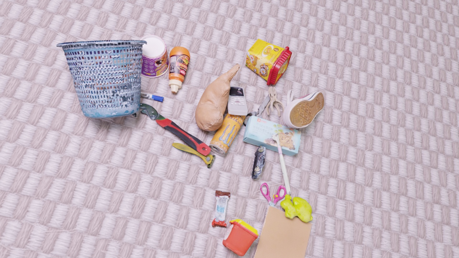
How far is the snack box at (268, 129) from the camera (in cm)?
102.1
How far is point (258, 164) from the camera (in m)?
0.977
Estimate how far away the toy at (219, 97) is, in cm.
99.1
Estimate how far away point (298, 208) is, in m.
0.954
